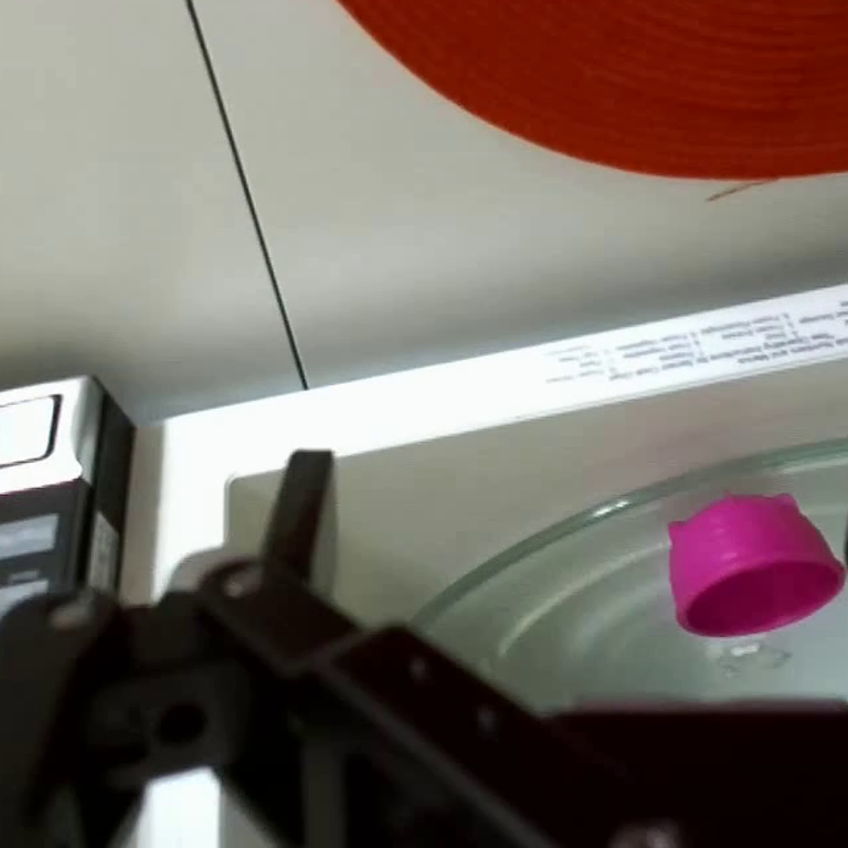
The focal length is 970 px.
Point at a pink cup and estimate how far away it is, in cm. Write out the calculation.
Location: (757, 573)
Edges: (670, 578), (828, 547)
Apparent size = √((828 − 670)² + (578 − 547)²) = 161 px
Physical size ≈ 5.4 cm
Depth = focal length × physical size / apparent size = 970 × 5.4 / 161 = 32.5 cm
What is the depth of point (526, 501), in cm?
37.5
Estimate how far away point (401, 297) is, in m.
0.367
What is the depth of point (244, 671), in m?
0.107
